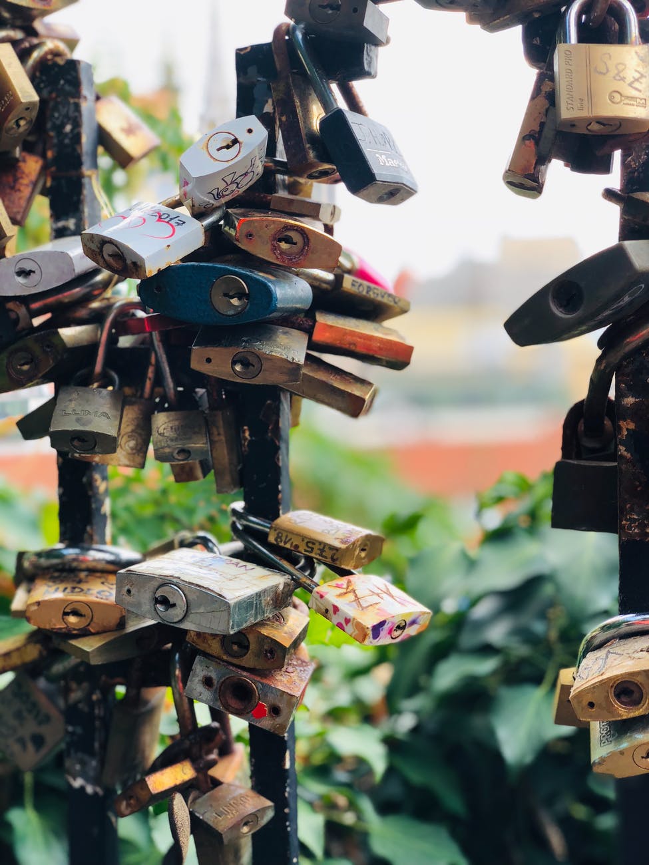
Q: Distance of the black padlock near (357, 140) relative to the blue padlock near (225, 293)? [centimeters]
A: roughly 6.4 cm
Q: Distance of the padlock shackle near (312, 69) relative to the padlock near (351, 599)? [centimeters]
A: roughly 17.6 cm
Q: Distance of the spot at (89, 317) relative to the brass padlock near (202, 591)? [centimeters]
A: roughly 12.8 cm
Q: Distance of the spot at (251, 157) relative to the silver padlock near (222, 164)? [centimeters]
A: roughly 1.0 cm
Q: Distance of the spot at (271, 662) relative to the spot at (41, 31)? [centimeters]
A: roughly 25.8 cm
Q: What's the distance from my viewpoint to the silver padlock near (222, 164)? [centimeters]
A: roughly 41.2 cm
